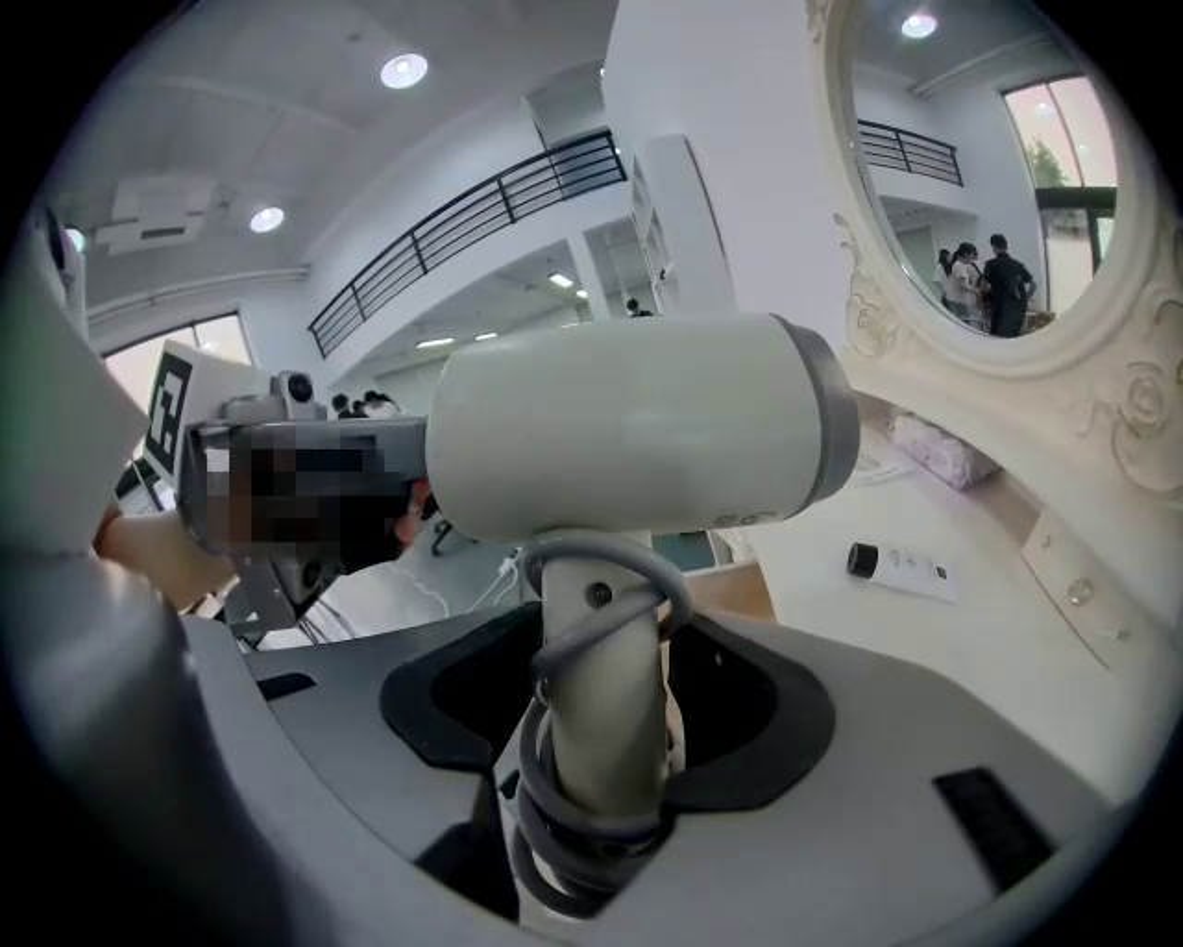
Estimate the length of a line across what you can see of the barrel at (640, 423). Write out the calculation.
True size: about 6.3 cm
Endpoints: (634, 320), (648, 532)
Apparent size = sqrt((648 - 634)^2 + (532 - 320)^2) = 212 px
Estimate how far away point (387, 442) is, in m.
0.099
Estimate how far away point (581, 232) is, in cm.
273.0
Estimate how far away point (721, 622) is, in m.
0.072
